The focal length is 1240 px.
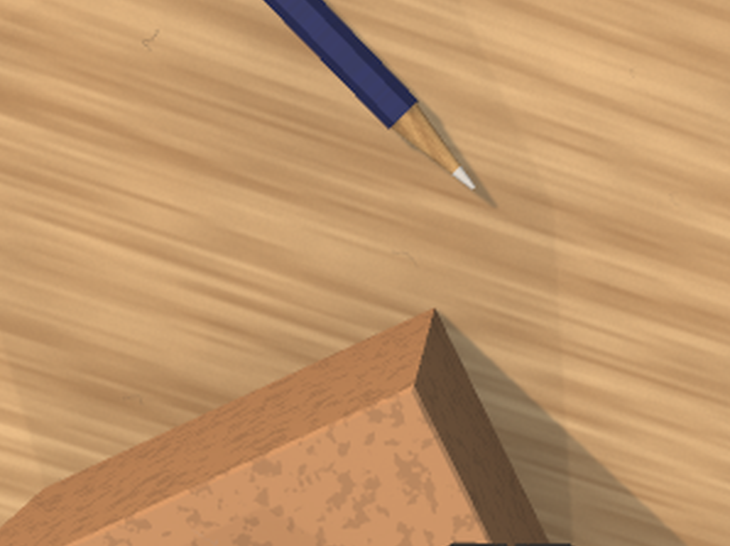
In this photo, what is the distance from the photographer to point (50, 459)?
33.4 centimetres

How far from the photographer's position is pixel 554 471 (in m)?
0.321

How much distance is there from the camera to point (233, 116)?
0.316m

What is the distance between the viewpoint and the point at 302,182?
1.038 ft

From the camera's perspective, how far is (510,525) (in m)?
0.273
